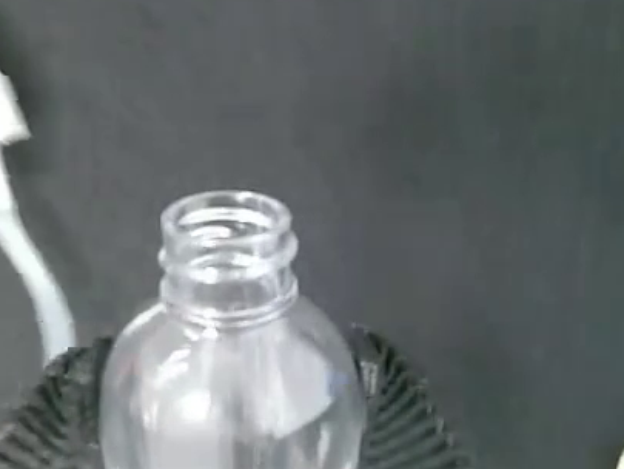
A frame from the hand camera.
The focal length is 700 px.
Q1. Less than 0.34 m from the camera: is that where the spot at pixel (552, 403) is? Yes or no?
A1. yes

Q2. How much distance lies between the spot at pixel (610, 88) and the spot at pixel (552, 403), point to point, in meters? Round it.
A2. 0.10 m

Q3. Measure the straight-line distance from the spot at pixel (384, 53) to the spot at pixel (578, 229). Give it in meters. Round it.
A3. 0.08 m

Q4. Looking at this photo, what's the depth of the spot at pixel (68, 147), in meters? Round it.
A4. 0.19 m

Q5. How far do you reckon the spot at pixel (245, 432) is from the spot at pixel (68, 147), in meters? Round it.
A5. 0.12 m

Q6. camera to the spot at pixel (610, 88) distance pls
Give it in meters. Round it.
A6. 0.21 m

